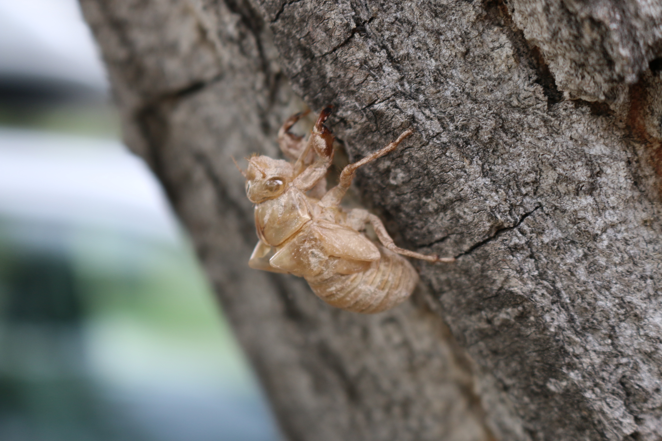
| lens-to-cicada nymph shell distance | 7.0 cm |
